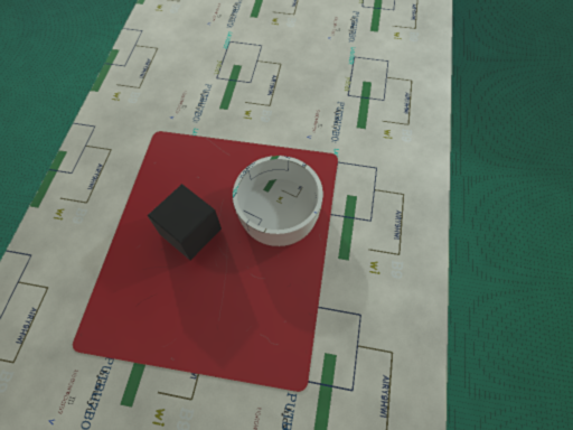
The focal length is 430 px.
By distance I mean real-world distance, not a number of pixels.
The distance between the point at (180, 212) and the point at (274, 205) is 11.5 centimetres.
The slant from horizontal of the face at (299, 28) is 0°.
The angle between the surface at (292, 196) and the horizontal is 0°.
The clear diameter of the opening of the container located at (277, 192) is 9.1 centimetres.
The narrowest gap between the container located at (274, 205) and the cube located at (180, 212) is 2.1 centimetres.
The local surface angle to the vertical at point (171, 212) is 90°.
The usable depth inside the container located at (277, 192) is 3.9 centimetres.
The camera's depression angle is 63°.
